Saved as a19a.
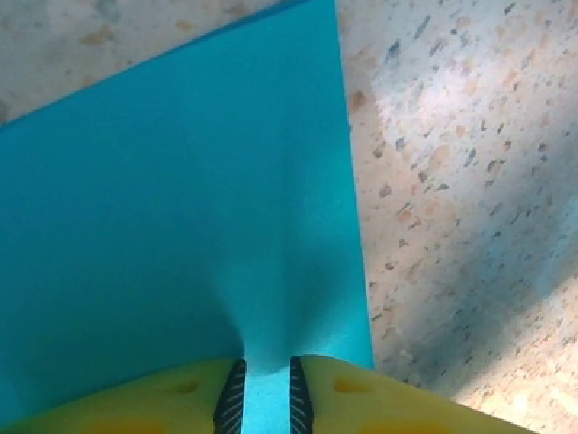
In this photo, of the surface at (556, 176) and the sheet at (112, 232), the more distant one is the surface at (556, 176).
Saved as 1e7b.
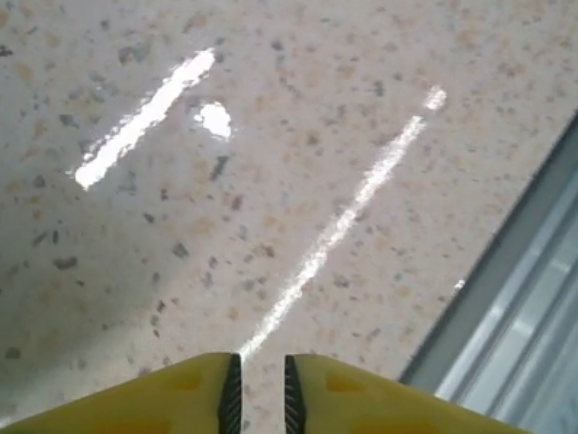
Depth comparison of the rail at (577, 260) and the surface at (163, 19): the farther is the rail at (577, 260).
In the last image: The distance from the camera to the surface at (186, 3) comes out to 9.7 centimeters.
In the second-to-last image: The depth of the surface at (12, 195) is 5.5 centimeters.
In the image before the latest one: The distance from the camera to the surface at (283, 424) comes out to 11.1 centimeters.
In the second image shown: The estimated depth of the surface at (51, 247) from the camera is 9.3 centimeters.
